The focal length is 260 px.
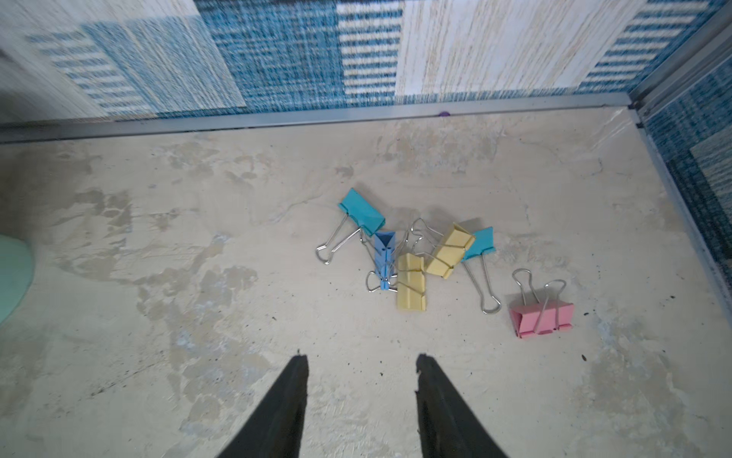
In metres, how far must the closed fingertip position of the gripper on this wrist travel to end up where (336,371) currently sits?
0.17

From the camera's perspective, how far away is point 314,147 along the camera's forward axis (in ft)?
1.09

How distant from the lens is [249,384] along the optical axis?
246 mm

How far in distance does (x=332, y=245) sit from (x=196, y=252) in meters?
0.15

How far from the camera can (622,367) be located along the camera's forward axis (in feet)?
0.80

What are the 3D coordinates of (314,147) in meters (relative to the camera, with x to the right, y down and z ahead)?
(-0.060, -0.095, 0.332)

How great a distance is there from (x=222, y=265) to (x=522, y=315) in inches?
12.18

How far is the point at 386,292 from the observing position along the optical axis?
0.27m

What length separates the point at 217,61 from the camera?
1.022ft

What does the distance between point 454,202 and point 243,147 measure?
0.27 m

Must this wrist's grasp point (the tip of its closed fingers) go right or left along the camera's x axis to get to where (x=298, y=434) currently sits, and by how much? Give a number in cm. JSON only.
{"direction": "left", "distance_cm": 2.2}

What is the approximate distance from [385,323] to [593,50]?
39.1 centimetres

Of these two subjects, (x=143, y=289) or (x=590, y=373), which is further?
(x=143, y=289)

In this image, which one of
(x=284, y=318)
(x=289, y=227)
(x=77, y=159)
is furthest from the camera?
(x=77, y=159)

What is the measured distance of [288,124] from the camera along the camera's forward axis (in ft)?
1.16

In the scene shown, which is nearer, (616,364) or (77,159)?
(616,364)

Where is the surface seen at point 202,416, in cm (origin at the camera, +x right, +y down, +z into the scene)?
(-14.8, 16.4, 23.9)

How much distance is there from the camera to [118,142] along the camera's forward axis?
0.34m

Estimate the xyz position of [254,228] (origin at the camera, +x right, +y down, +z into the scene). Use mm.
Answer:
(-124, 2, 298)

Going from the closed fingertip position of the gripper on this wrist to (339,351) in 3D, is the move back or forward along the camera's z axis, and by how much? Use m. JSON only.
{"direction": "forward", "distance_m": 0.158}

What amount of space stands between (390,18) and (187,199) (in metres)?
0.30

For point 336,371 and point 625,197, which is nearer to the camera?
point 336,371

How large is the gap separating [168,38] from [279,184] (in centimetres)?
18.9

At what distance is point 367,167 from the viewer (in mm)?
320

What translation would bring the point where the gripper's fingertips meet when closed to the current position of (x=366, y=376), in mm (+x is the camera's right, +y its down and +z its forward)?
(4, 82, 150)

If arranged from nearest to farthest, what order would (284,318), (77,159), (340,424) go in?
(340,424)
(284,318)
(77,159)

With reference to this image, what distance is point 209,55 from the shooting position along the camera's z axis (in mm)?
304
